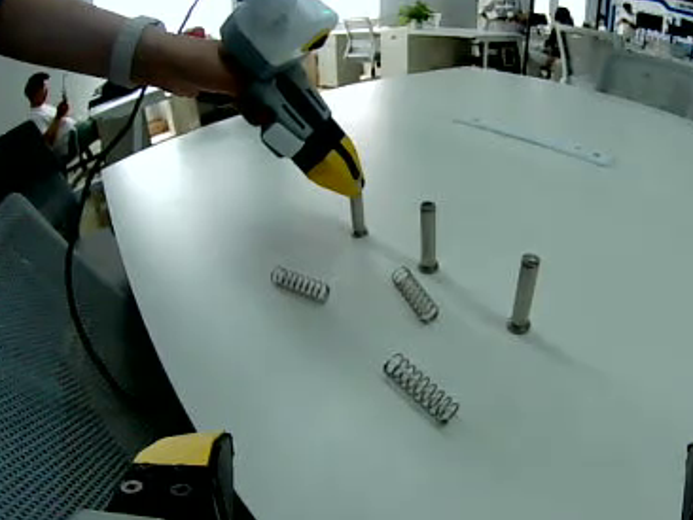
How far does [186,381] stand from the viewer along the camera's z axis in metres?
0.255

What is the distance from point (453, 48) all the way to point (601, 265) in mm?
4084

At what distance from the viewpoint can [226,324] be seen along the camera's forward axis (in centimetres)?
29.8

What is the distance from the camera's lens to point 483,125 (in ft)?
2.081

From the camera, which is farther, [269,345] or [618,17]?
[618,17]

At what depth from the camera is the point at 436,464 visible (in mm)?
187

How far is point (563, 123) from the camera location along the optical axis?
2.092ft

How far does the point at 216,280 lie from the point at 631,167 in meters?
0.560

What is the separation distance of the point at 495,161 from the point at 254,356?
0.401 metres

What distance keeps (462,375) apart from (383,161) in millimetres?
357

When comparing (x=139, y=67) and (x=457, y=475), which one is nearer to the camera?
(x=457, y=475)

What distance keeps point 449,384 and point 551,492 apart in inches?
3.55

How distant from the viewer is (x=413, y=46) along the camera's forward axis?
11.387 ft

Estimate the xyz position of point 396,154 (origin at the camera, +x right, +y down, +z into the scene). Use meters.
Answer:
(0.067, -0.148, 0.548)

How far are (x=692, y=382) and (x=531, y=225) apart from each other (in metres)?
0.220

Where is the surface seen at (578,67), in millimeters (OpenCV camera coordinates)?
(1131, -1013, 1633)

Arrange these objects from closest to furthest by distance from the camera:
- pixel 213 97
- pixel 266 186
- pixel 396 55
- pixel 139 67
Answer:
pixel 139 67 < pixel 213 97 < pixel 266 186 < pixel 396 55

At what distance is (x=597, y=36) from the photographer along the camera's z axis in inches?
53.30

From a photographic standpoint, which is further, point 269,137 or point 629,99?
point 629,99

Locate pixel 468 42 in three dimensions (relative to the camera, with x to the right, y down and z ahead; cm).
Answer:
(117.5, -232.3, 366.7)

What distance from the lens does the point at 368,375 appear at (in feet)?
0.801

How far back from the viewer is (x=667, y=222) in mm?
339

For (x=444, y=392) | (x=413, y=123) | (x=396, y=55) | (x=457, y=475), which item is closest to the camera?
(x=457, y=475)
